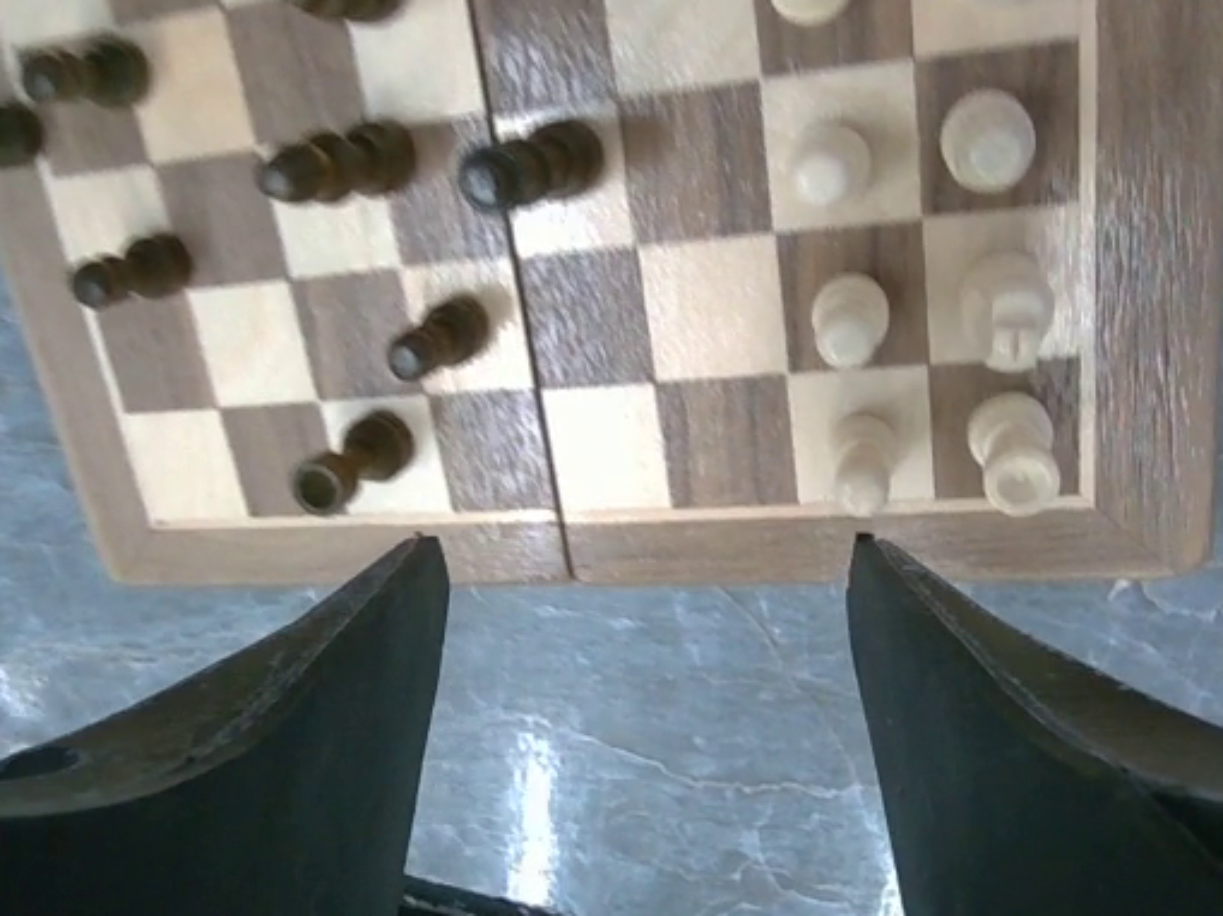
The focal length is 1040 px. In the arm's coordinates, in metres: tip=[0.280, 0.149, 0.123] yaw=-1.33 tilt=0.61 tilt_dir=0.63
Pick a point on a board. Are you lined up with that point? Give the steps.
Board: pixel (623, 443)
Where the gripper would land if it went straight down: (747, 395)
Gap right in the picture ≈ -0.029 m
Gap up in the picture ≈ -0.013 m
Picture right, in the arm's axes = (cos(yaw), sin(yaw)) = (cos(-1.33), sin(-1.33)) = (0.238, -0.971)
Picture up, in the arm's axes = (-sin(yaw), cos(yaw)) = (0.971, 0.238)
Move = gap right × picture right + gap up × picture up = -0.029 × (0.238, -0.971) + (-0.013) × (0.971, 0.238) = (-0.020, 0.025) m
Goal = tip + move = (0.280, 0.149) + (-0.020, 0.025) = (0.260, 0.174) m
Length of the move = √((-0.020)² + 0.025²) = 0.032 m
Lined up (within 0.02 m)? 0.032 ≥ 0.02, so no
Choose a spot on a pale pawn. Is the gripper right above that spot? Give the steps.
Pale pawn: pixel (1012, 424)
Where the gripper would land if it went straight down: (747, 395)
Gap right in the picture ≈ 0.056 m
Gap up in the picture ≈ 0.001 m
Picture right, in the arm's axes = (cos(yaw), sin(yaw)) = (cos(-1.33), sin(-1.33)) = (0.238, -0.971)
Picture up, in the arm's axes = (-sin(yaw), cos(yaw)) = (0.971, 0.238)
Move = gap right × picture right + gap up × picture up = 0.056 × (0.238, -0.971) + 0.001 × (0.971, 0.238) = (0.014, -0.054) m
Goal = tip + move = (0.280, 0.149) + (0.014, -0.054) = (0.294, 0.095) m
Length of the move = √(0.014² + (-0.054)²) = 0.056 m
Lined up (within 0.02 m)? 0.056 ≥ 0.02, so no
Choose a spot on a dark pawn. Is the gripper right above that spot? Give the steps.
Dark pawn: pixel (376, 455)
Where the gripper would land if it went straight down: (747, 395)
Gap right in the picture ≈ -0.087 m
Gap up in the picture ≈ -0.017 m
Picture right, in the arm's axes = (cos(yaw), sin(yaw)) = (cos(-1.33), sin(-1.33)) = (0.238, -0.971)
Picture up, in the arm's axes = (-sin(yaw), cos(yaw)) = (0.971, 0.238)
Move = gap right × picture right + gap up × picture up = -0.087 × (0.238, -0.971) + (-0.017) × (0.971, 0.238) = (-0.037, 0.080) m
Goal = tip + move = (0.280, 0.149) + (-0.037, 0.080) = (0.243, 0.229) m
Length of the move = √((-0.037)² + 0.080²) = 0.088 m
Lined up (within 0.02 m)? 0.088 ≥ 0.02, so no
